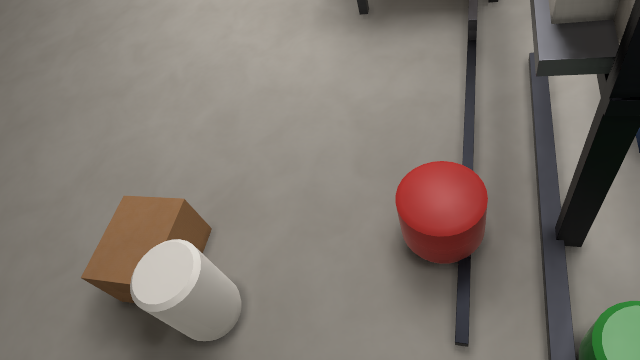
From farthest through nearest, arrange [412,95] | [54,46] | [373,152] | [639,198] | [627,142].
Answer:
1. [54,46]
2. [412,95]
3. [373,152]
4. [639,198]
5. [627,142]

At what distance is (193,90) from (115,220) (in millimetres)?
1247

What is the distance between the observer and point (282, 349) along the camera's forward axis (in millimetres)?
1866

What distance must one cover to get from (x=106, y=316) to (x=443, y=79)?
2191mm

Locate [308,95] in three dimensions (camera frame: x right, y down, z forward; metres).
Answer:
(-0.071, -0.525, 2.733)

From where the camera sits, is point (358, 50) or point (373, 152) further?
point (358, 50)

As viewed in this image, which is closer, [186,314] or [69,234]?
[186,314]

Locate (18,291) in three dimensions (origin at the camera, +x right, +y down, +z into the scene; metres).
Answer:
(-1.655, 0.612, 2.417)

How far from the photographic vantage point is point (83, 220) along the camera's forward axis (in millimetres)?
2604

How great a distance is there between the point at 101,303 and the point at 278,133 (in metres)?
1.30

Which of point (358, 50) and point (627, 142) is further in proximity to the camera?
point (358, 50)

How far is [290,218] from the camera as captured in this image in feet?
7.35

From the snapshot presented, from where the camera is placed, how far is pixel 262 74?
296.8 cm

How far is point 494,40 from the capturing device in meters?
2.60

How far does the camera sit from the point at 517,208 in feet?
6.44

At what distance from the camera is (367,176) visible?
2268mm

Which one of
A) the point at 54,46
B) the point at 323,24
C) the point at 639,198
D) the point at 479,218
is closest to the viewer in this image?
the point at 479,218

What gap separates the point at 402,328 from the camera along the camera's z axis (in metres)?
1.79

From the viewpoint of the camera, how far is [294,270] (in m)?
2.06

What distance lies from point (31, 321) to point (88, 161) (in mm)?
1060

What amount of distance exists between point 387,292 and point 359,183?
59.7 cm

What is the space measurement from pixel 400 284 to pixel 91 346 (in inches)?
58.87

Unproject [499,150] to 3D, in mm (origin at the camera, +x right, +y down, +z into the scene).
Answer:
(880, -145, 2158)
